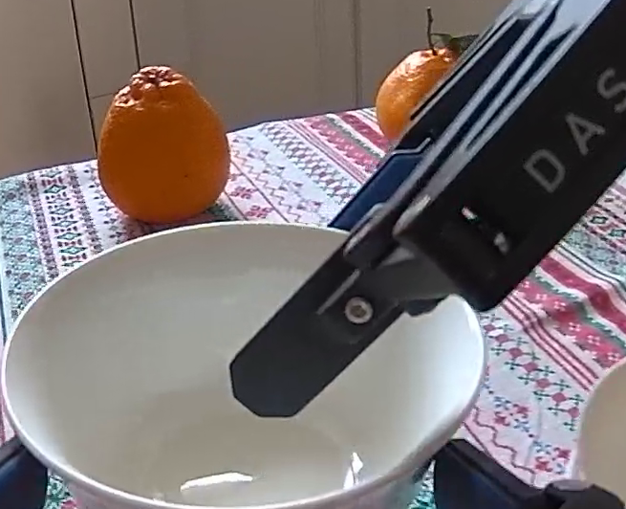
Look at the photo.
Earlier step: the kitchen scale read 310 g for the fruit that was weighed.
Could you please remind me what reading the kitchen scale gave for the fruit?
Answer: The kitchen scale read 310 g for the fruit.
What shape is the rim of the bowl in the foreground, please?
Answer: Round.
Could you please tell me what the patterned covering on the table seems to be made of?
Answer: Fabric, it seems.
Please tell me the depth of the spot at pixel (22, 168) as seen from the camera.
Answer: About 41.6 inches.
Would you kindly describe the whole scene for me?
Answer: A glossy white bowl sits in the foreground on a table covered with a colourful patterned cloth, and part of another pale, rounded item shows at the right edge. Two orange citrus fruits rest behind the bowl, one of them partly hidden by a black mechanical arm with white lettering that reaches in from the upper right. Plain beige panels can be seen in the background.
